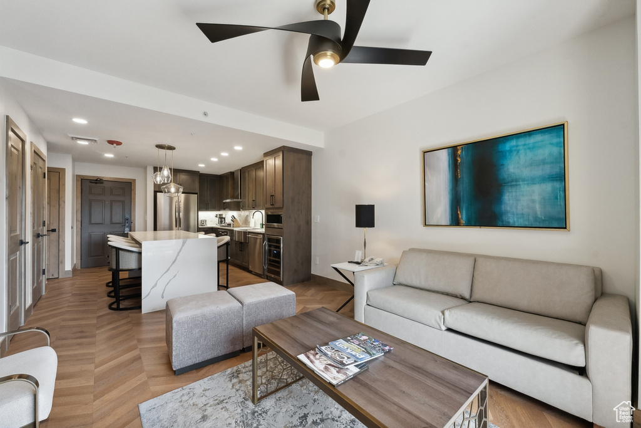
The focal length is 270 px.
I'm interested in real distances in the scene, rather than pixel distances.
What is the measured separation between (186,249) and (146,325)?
3.35ft

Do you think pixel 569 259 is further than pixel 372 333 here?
Yes

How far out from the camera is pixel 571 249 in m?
2.23

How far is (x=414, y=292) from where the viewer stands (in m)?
2.67

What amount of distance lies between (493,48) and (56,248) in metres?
7.15

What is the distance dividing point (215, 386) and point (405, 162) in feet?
9.98

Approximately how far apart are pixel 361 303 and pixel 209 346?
4.81 ft

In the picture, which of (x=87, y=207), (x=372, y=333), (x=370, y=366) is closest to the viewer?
(x=370, y=366)

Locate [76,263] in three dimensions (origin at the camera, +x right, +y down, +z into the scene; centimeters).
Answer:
(-537, 109, 592)

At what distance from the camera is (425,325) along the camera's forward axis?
2.27m

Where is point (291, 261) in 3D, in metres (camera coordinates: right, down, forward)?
(-0.51, 0.83, 4.70)

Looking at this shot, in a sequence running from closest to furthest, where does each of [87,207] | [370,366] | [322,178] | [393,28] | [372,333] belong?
[370,366] → [372,333] → [393,28] → [322,178] → [87,207]

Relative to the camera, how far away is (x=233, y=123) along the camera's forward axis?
3586 mm

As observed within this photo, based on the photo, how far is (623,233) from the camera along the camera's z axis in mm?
2006

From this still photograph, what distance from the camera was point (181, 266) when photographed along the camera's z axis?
11.8 ft

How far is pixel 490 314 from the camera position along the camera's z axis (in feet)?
6.53

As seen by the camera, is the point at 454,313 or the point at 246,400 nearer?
the point at 246,400

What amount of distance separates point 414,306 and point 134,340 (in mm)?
2641

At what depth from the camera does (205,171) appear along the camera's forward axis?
7.24 meters

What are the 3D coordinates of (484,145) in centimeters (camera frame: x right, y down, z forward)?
(165, -69, 272)

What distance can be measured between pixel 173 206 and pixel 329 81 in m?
5.35

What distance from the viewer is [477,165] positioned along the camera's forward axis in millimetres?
2766
